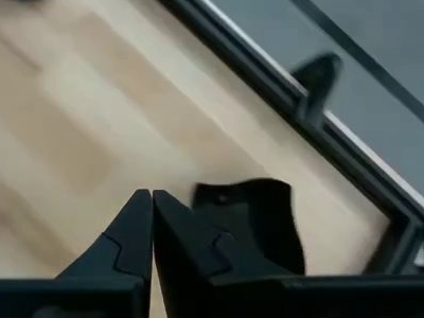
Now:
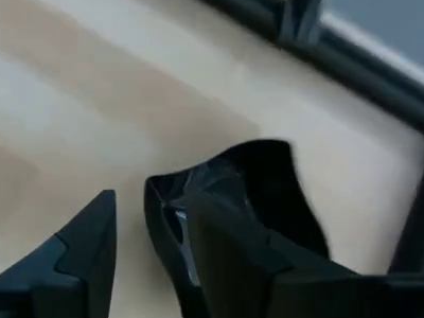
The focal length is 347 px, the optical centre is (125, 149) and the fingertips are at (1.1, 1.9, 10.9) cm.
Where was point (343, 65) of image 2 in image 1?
[336, 149]
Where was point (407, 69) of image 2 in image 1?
[380, 163]
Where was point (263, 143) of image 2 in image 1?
[272, 182]
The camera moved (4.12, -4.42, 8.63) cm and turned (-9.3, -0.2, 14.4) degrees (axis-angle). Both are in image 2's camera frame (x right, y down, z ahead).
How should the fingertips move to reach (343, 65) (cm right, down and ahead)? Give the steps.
Match in image 1: (336, 149)
Lens distortion: small
With the camera's turn undone = (336, 149) rotated by (9.3, 0.2, -14.4) degrees = (329, 38)
Parallax in y = 38 − 65 = -27 px
Pixels from centre = 38 − 149 = -111 px
Depth = (focal length × move down − pixels from centre × move ahead) / parallax = (347 × (-4.42) − (-111) × 8.63) / (-27) = (-1533.74 − (-957.93)) / (-27) = -575.81 / (-27) = 21.3 cm
Right of the camera ≈ 13.6 cm
Down from the camera ≈ -5.2 cm
Offset = (right, down, depth) − fingertips = (13.6, -5.2, 21.3) − (1.1, 1.9, 10.9) = (12.5, -7.1, 10.4) cm
Between the fingers? no
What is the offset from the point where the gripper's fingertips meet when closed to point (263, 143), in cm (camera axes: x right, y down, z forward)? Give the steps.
Match in image 1: (272, 182)
Lens distortion: small
With the camera's turn undone = (272, 182) rotated by (9.3, 0.2, -14.4) degrees = (271, 88)
Parallax in y = 88 − 143 = -55 px
Pixels from centre = 88 − 149 = -61 px
Depth = (focal length × move down − pixels from centre × move ahead) / parallax = (347 × (-4.42) − (-61) × 8.63) / (-55) = (-1533.74 − (-526.43)) / (-55) = -1007.31 / (-55) = 18.3 cm
Right of the camera = (x − centre x) × depth / focal length = (263 − 125) × 18.3 / 347 = 7.3 cm
Down from the camera = (y − centre y) × depth / focal length = (143 − 149) × 18.3 / 347 = -0.3 cm
Offset = (right, down, depth) − fingertips = (7.3, -0.3, 18.3) − (1.1, 1.9, 10.9) = (6.2, -2.2, 7.4) cm
Between the fingers? no
